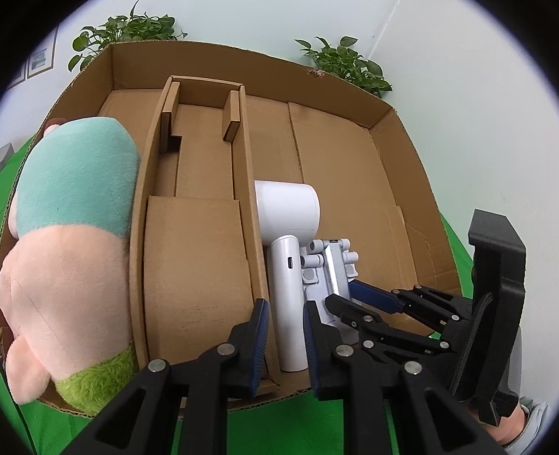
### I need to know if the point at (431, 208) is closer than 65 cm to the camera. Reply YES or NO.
YES

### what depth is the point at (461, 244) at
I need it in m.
0.506 m

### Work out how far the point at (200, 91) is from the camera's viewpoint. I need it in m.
0.193 m

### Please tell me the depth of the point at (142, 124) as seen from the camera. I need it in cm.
20.8 cm

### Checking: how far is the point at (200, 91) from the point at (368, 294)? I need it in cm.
25.9 cm

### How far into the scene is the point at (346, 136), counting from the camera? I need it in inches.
13.3 in

